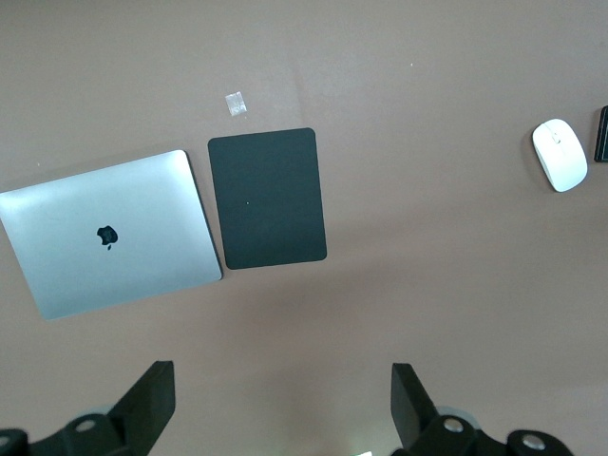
Question: What is the length of the white mouse at its widest or tallest, whichever is longer?
Answer: around 106 millimeters

Question: Give the depth of the white mouse relative to the camera.
Answer: around 546 millimeters

